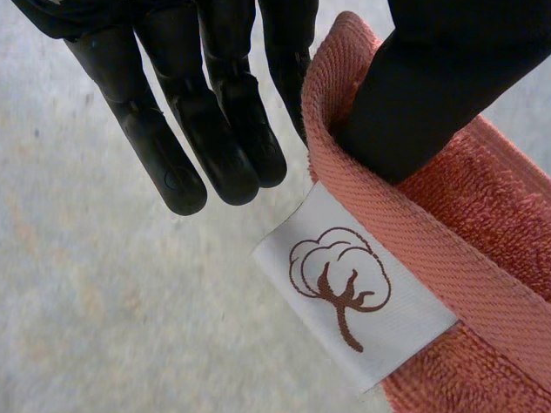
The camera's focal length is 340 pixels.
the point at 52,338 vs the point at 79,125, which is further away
The point at 79,125.
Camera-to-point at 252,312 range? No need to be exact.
~22 inches.
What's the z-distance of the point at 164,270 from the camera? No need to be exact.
~22 inches.
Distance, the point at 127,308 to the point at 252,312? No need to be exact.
~8 inches.
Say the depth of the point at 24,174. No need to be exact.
~22 inches.
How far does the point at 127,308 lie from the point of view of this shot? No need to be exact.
~21 inches.
